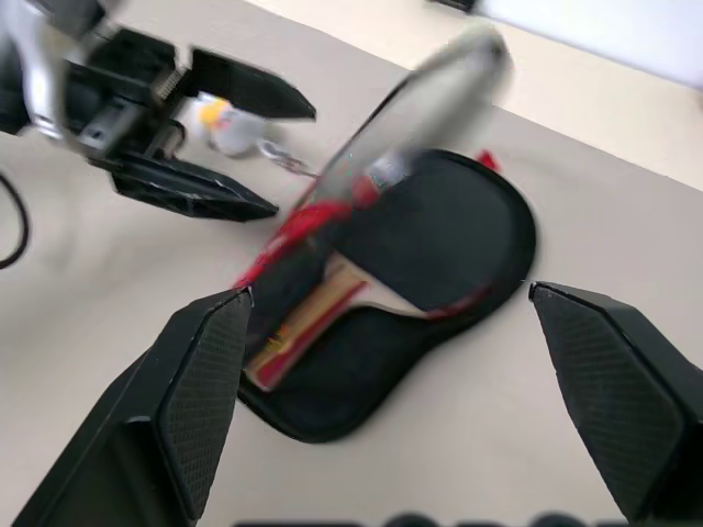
Q1. closer to camera: point column 594, row 452 or point column 95, row 47?
A1. Point column 594, row 452.

Q2. Please estimate how far point column 594, row 452 lies from point column 95, row 47.
A2. 250 mm.

Q3. If you measured from the camera, would point column 178, row 366 or point column 278, row 346 be closer?
A3. Point column 178, row 366.

Q4. Camera-wise, point column 565, row 355 or point column 438, row 343, which is closer?
A4. Point column 565, row 355.

Q5. What is the distance between the camera and point column 235, row 197?
A5. 219 mm.

Q6. Estimate the distance that separates point column 178, row 366 and point column 235, row 197.
A6. 162 mm.

